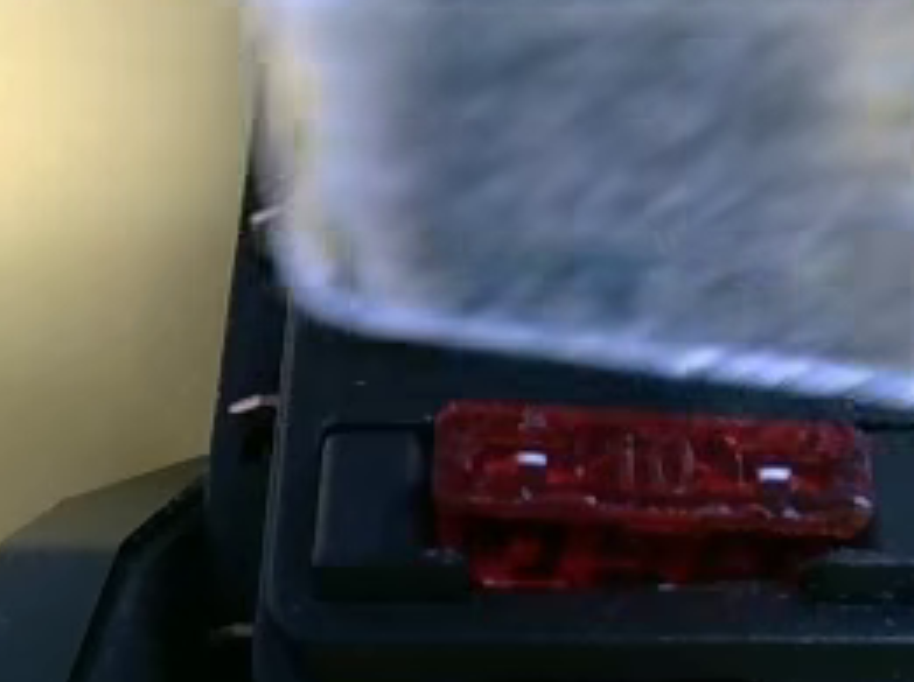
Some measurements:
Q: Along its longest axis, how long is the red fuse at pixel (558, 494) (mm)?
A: About 21 millimetres.
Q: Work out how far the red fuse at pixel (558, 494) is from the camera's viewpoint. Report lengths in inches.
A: About 2.7 inches.
